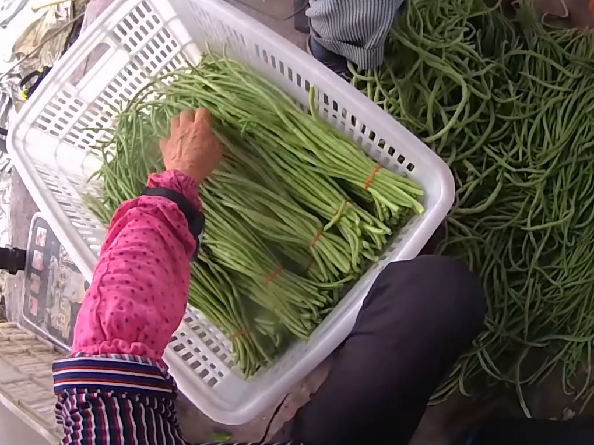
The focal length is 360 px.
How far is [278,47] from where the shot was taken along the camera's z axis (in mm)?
442

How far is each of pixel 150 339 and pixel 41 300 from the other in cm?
64.5

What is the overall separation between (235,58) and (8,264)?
2.489 feet

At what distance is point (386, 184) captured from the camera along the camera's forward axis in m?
0.471

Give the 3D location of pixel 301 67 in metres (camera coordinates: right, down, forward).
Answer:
(0.009, -0.205, 0.445)

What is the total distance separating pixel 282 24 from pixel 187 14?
281mm

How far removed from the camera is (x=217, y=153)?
481 millimetres

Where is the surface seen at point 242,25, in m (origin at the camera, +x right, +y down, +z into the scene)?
(-0.074, -0.279, 0.451)

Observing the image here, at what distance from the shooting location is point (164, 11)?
56.0 cm

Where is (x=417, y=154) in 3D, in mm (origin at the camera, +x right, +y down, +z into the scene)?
(148, -79, 415)

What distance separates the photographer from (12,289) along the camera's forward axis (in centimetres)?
81.1

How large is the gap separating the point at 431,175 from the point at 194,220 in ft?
0.970

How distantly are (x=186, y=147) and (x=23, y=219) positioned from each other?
733 mm

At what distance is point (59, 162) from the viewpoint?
1.958 ft

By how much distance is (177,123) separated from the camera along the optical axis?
49.2cm

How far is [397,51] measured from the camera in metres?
0.644

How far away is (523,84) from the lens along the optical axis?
61.0 centimetres

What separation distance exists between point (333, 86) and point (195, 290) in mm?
368
